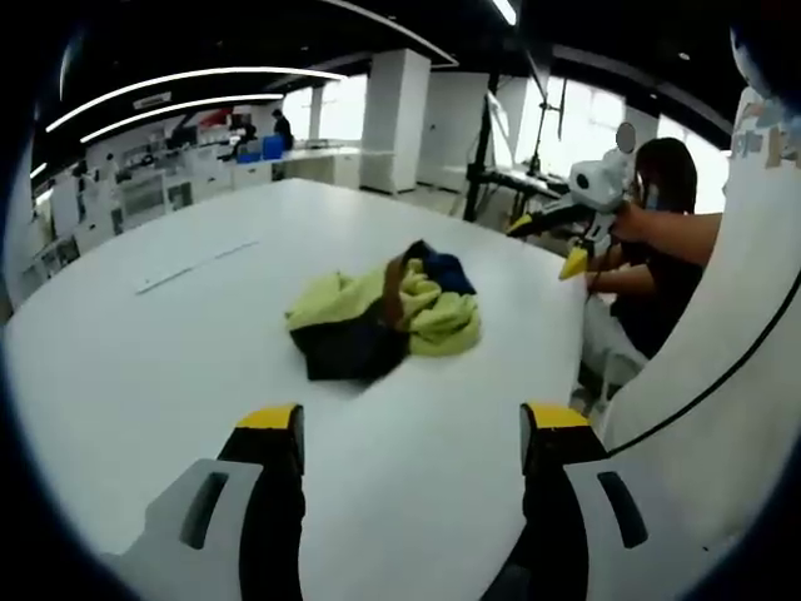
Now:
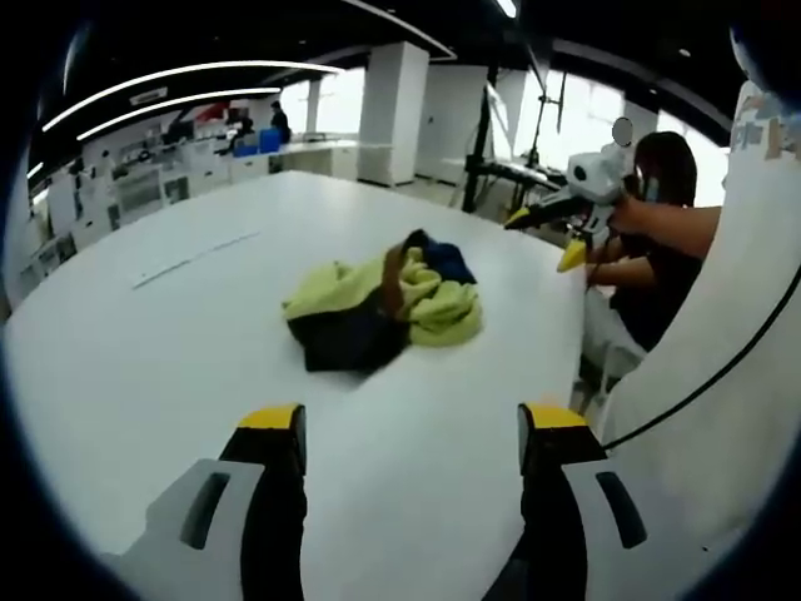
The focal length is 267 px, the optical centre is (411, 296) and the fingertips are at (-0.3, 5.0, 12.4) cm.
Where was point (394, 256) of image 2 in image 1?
[395, 267]
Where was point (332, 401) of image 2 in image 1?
[332, 408]
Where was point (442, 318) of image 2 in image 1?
[441, 329]
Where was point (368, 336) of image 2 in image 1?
[369, 347]
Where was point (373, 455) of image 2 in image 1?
[372, 460]
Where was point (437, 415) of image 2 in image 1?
[435, 423]
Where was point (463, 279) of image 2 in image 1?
[463, 290]
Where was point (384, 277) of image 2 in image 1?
[385, 288]
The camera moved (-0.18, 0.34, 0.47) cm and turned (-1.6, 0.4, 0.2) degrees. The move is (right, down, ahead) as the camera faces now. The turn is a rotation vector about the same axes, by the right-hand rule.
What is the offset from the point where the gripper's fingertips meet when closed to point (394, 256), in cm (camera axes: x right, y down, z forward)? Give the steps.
In image 1: (395, 267)
Lens distortion: small
With the camera's turn undone = (395, 267) rotated by (1.6, -0.4, -0.2) degrees = (393, 259)
Parallax in y = 259 - 256 = 3 px, too small to triangulate
Depth ≈ 29.6 cm
Right of the camera ≈ -1.8 cm
Down from the camera ≈ -4.6 cm
From the fingertips = (right, down, depth) - fingertips = (-1.8, -4.6, 29.6) - (-0.3, 5.0, 12.4) = (-1.5, -9.6, 17.2) cm
Is that point where the fingertips would close? no
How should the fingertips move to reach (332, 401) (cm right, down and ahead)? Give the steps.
In image 1: (332, 408)
Lens distortion: small
With the camera's turn undone = (332, 408) rotated by (1.6, -0.4, -0.2) degrees = (331, 400)
Parallax in x = 331 - 332 = -1 px, too small to triangulate
Depth ≈ 19.9 cm
Right of the camera ≈ -6.4 cm
Down from the camera ≈ 8.5 cm
From the fingertips = (right, down, depth) - fingertips = (-6.4, 8.5, 19.9) - (-0.3, 5.0, 12.4) = (-6.1, 3.5, 7.5) cm
Is that point where the fingertips would close? no
